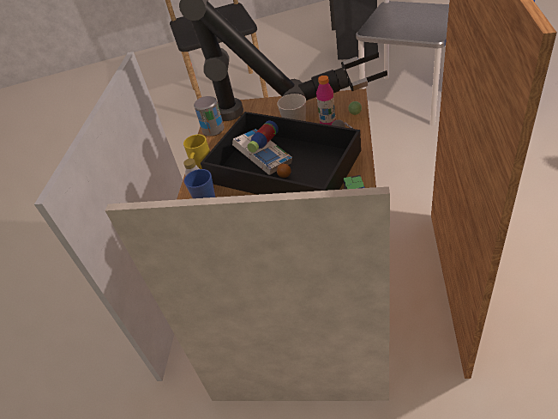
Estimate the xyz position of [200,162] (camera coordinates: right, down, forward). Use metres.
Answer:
(-0.231, -0.137, 1.433)

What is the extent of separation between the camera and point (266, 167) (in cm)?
137.0

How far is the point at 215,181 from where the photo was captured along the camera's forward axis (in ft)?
4.605

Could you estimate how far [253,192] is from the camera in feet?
4.460

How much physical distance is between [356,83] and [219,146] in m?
0.474

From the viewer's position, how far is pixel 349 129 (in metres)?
1.381

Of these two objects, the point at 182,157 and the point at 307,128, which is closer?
the point at 307,128

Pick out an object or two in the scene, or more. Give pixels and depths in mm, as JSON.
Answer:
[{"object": "box", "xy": [264, 154], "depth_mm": 1396}, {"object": "cup", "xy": [197, 180], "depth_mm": 1319}, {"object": "bottle", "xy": [326, 101], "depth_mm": 1467}]

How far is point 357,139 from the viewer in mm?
1370

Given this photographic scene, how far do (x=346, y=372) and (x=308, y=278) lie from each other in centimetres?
46.1

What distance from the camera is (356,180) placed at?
4.180 ft

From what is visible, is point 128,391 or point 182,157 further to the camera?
point 182,157

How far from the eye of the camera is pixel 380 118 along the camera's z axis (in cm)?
262.7

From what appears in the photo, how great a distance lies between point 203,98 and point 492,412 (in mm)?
1318

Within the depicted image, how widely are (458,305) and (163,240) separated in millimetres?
1021

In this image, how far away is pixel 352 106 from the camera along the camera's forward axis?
5.005 feet

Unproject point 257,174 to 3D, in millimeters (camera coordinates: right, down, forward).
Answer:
(-57, -93, 1300)

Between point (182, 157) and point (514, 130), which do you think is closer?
point (514, 130)
